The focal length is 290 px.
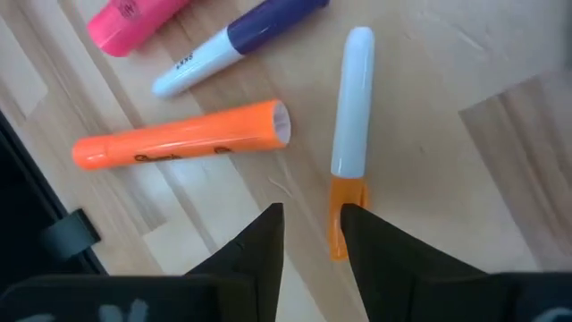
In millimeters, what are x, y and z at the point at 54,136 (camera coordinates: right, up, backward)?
(-121, 14, -149)

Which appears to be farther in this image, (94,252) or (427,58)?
(94,252)

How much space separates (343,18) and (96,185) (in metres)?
0.139

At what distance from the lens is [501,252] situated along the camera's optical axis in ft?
0.305

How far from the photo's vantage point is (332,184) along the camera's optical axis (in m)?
0.105

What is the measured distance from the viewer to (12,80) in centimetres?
14.8

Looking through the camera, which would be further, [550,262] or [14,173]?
[14,173]

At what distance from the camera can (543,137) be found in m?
0.081

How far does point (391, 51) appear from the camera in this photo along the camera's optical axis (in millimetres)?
87

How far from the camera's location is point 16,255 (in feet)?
0.602

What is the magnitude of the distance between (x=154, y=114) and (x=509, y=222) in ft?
0.449

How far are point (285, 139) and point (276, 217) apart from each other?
0.096 ft

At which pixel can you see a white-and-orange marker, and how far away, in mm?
(349, 165), 97 mm

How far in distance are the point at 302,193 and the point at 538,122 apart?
0.075m

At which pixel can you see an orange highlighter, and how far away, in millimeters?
(182, 147), 113 millimeters

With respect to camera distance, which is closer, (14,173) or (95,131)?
(95,131)

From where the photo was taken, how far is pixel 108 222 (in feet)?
0.487

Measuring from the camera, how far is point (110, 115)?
132 millimetres

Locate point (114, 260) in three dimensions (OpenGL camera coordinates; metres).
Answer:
(-0.094, -0.053, -0.157)
